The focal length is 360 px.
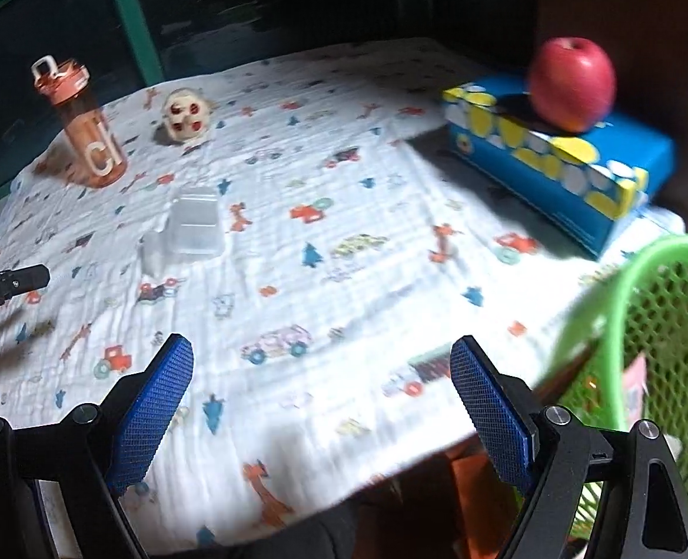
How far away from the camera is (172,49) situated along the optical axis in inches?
22.49

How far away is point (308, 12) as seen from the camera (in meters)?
0.62

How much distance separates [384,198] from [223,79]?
1.679 feet

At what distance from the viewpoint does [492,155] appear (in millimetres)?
331

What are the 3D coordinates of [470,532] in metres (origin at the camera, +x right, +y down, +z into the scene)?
(0.167, 0.333, 0.366)

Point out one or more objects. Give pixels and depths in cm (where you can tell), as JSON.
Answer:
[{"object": "green mesh basket", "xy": [672, 379]}, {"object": "red apple", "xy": [572, 85], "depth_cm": 21.6}, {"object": "blue tissue box", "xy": [560, 156], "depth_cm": 24.7}]

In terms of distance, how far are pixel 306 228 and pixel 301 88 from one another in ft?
1.25

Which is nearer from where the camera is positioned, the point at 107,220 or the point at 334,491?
the point at 334,491

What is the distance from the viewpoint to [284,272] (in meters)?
0.32

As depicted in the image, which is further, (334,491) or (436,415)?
(436,415)

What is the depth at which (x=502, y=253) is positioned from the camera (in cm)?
29.2

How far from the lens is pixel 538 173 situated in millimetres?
283

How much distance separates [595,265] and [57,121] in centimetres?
96.0

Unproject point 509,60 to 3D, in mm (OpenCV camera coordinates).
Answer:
(333, -413, 557)

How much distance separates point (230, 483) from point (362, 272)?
0.20 metres

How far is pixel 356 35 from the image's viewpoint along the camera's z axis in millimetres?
700

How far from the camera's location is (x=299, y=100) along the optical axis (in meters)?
0.56

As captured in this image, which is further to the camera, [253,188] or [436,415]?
[253,188]
